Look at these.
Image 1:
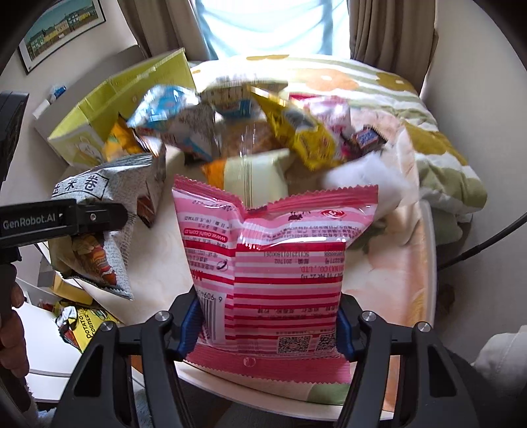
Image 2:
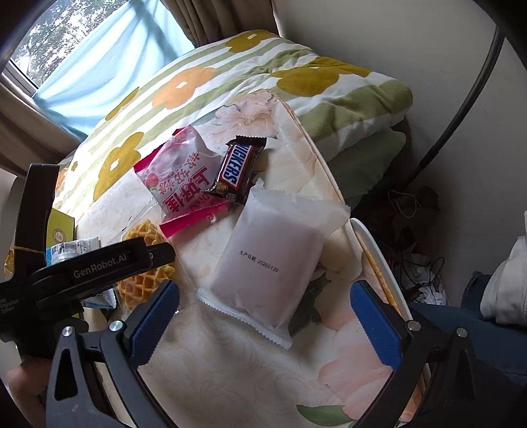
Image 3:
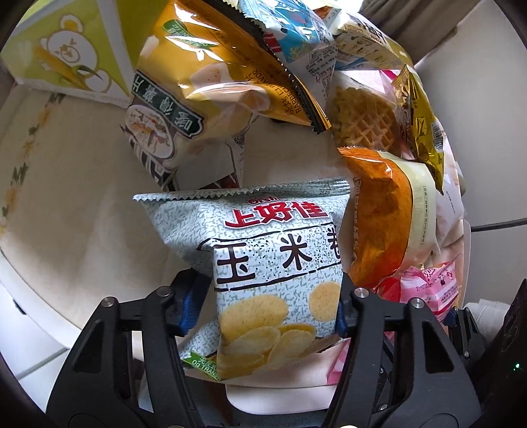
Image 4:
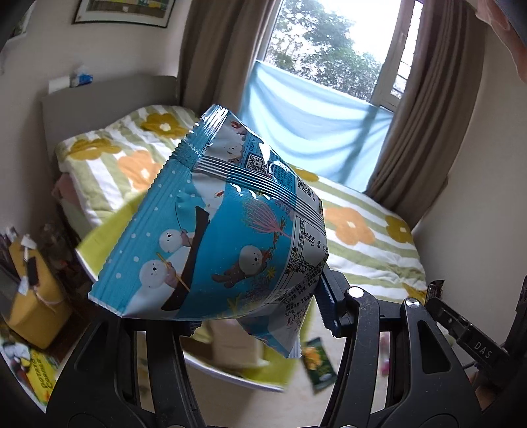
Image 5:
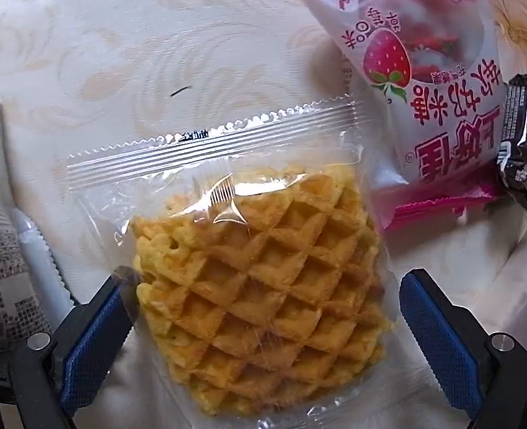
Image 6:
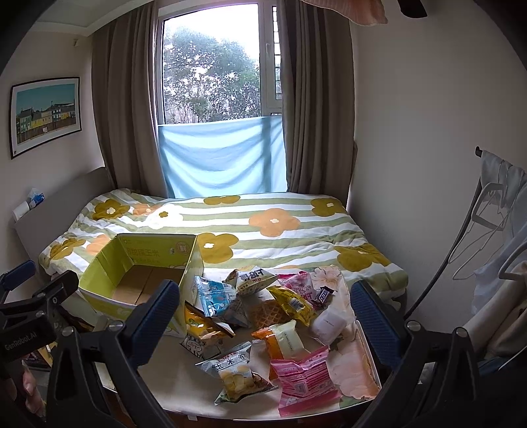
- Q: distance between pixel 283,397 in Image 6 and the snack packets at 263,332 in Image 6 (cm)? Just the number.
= 14.5
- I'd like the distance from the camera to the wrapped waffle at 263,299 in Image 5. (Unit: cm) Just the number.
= 9.8
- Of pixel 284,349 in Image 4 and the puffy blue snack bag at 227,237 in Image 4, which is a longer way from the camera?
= pixel 284,349 in Image 4
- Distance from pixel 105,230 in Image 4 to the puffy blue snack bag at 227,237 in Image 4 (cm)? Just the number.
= 27.5
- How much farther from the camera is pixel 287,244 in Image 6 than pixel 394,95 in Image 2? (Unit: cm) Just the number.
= 72.1
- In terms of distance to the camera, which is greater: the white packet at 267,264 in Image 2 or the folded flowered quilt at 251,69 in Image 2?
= folded flowered quilt
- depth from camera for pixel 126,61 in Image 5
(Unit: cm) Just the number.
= 11.5
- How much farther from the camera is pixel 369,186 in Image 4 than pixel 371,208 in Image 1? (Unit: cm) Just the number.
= 119.4
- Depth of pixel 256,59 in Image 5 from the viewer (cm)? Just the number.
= 12.2
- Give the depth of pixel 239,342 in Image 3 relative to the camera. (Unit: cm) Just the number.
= 6.1
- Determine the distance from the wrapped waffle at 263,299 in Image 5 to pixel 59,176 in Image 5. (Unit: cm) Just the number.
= 8.7
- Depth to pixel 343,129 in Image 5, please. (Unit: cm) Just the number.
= 12.8
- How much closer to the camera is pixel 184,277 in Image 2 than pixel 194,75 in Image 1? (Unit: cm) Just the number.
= 69.7
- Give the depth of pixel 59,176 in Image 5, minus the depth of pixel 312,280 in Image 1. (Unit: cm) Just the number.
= 3.6
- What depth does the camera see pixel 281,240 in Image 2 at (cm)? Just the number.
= 13.0
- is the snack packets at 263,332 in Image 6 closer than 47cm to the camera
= Yes.
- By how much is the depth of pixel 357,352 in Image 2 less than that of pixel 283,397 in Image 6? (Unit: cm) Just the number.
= 14.3
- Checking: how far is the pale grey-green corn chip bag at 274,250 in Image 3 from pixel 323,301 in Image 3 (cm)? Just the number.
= 2.9
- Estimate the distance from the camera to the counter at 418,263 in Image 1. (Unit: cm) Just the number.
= 13.7
